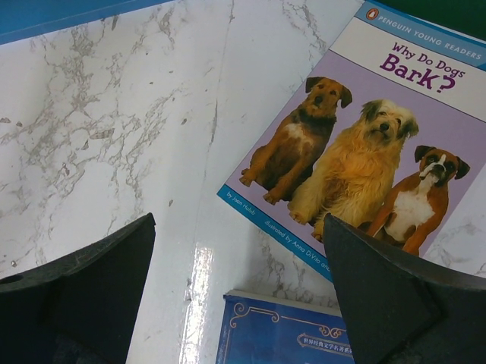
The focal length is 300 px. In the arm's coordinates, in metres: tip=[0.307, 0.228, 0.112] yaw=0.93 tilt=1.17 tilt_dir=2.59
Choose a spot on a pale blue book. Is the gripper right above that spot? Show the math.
Pale blue book: at (357, 145)
Where the gripper would land: (263, 242)
Gap right in the image: about 0.080 m
Gap up in the image: about 0.075 m
Image right, in the arm's axes = (cos(yaw), sin(yaw)) = (cos(0.93), sin(0.93)) = (0.598, 0.802)
Image up, in the arm's axes = (-sin(yaw), cos(yaw)) = (-0.802, 0.598)
Move = gap right * image right + gap up * image up = 0.080 * (0.598, 0.802) + 0.075 * (-0.802, 0.598) = (-0.012, 0.109) m
New position = tip + move = (0.307, 0.228) + (-0.012, 0.109) = (0.295, 0.337) m
Length of the move = sqrt((-0.012)^2 + 0.109^2) = 0.110 m
Lined up (within 0.02 m)? 0.110 >= 0.02, so no
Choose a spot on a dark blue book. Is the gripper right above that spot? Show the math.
Dark blue book: at (281, 334)
Where the gripper would land: (263, 242)
Gap right in the image: about 0.014 m
Gap up in the image: about -0.063 m
Image right, in the arm's axes = (cos(yaw), sin(yaw)) = (cos(0.93), sin(0.93)) = (0.598, 0.802)
Image up, in the arm's axes = (-sin(yaw), cos(yaw)) = (-0.802, 0.598)
Move = gap right * image right + gap up * image up = 0.014 * (0.598, 0.802) + (-0.063) * (-0.802, 0.598) = (0.059, -0.026) m
New position = tip + move = (0.307, 0.228) + (0.059, -0.026) = (0.366, 0.202) m
Length of the move = sqrt(0.059^2 + (-0.026)^2) = 0.064 m
Lined up (within 0.02 m)? 0.064 >= 0.02, so no
